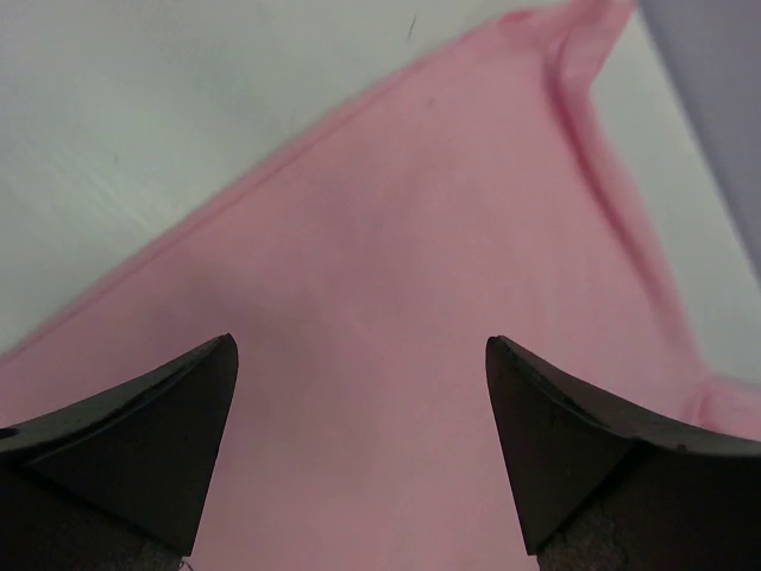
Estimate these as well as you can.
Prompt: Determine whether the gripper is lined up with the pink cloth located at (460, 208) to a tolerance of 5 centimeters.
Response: No.

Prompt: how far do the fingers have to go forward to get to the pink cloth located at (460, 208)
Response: 150 millimeters.

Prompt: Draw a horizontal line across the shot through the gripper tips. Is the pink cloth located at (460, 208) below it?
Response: No.

